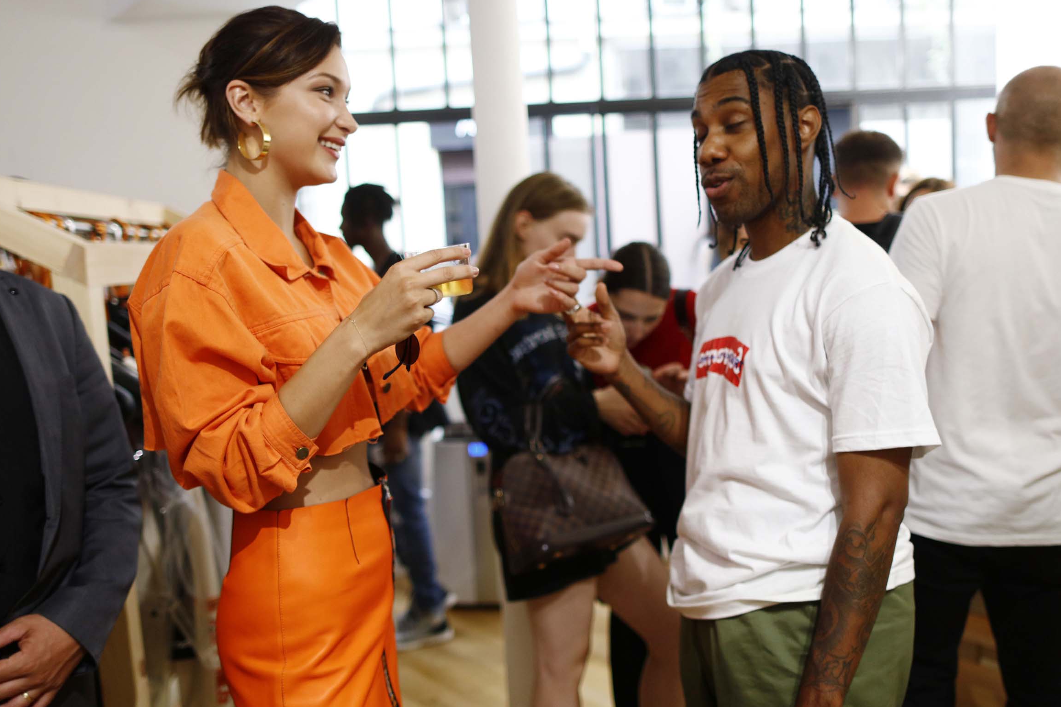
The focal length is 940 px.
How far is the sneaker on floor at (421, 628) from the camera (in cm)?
435.5
